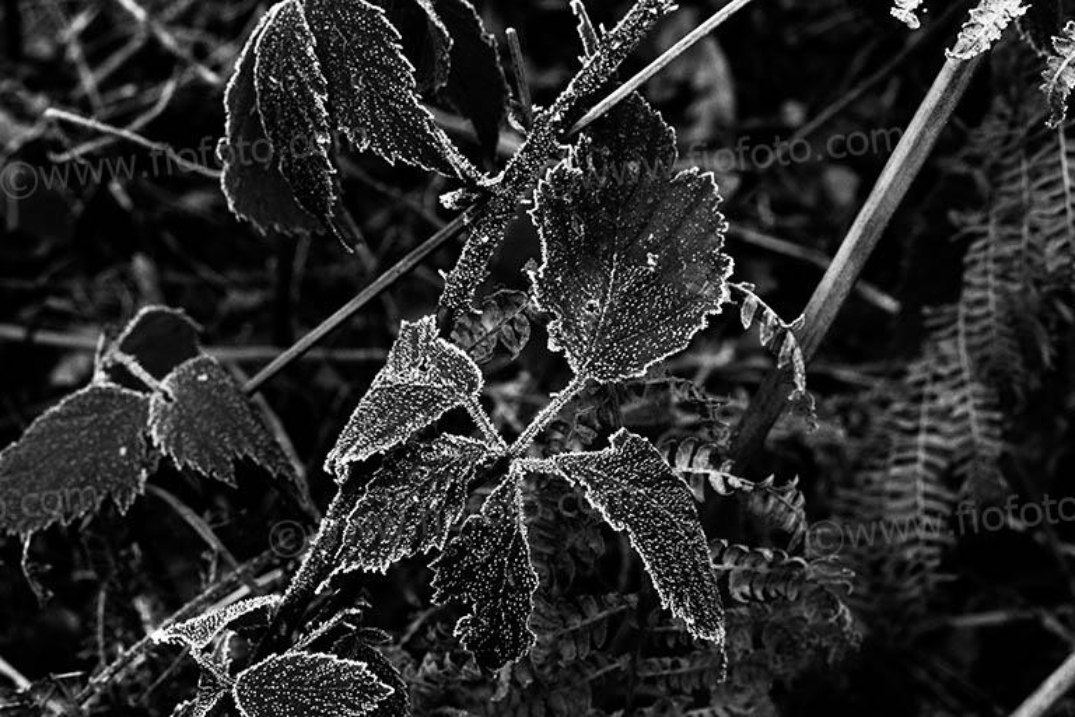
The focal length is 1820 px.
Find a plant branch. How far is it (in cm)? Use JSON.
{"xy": [858, 248], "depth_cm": 50.0}
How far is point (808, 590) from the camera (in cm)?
51.5
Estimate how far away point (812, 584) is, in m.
0.513
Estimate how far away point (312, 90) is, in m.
0.479
